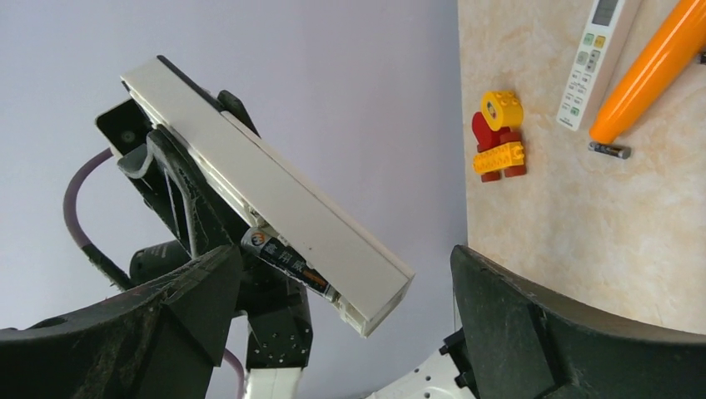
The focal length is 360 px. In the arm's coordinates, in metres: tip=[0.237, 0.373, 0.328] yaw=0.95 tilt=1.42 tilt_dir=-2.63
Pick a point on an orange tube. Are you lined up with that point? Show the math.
Orange tube: at (678, 41)
Going straight down, the gripper lands: right of the picture
Offset right in the picture ≈ -0.124 m
Offset up in the picture ≈ 0.080 m
Picture right, in the arm's axes = (cos(yaw), sin(yaw)) = (cos(0.95), sin(0.95)) = (0.582, 0.813)
Picture up, in the arm's axes = (-sin(yaw), cos(yaw)) = (-0.813, 0.582)
Move = offset right × picture right + offset up × picture up = -0.124 × (0.582, 0.813) + 0.080 × (-0.813, 0.582) = (-0.137, -0.054) m
Target = tip + move = (0.237, 0.373) + (-0.137, -0.054) = (0.100, 0.319) m
Length of the move = √((-0.137)² + (-0.054)²) = 0.147 m
Lined up (within 0.02 m)? 0.147 ≥ 0.02, so no
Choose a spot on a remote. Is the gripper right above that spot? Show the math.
Remote: at (599, 66)
Going straight down, the gripper lands: right of the picture
Offset right in the picture ≈ -0.201 m
Offset up in the picture ≈ 0.058 m
Picture right, in the arm's axes = (cos(yaw), sin(yaw)) = (cos(0.95), sin(0.95)) = (0.582, 0.813)
Picture up, in the arm's axes = (-sin(yaw), cos(yaw)) = (-0.813, 0.582)
Move = offset right × picture right + offset up × picture up = -0.201 × (0.582, 0.813) + 0.058 × (-0.813, 0.582) = (-0.164, -0.130) m
Target = tip + move = (0.237, 0.373) + (-0.164, -0.130) = (0.073, 0.243) m
Length of the move = √((-0.164)² + (-0.130)²) = 0.209 m
Lined up (within 0.02 m)? 0.209 ≥ 0.02, so no
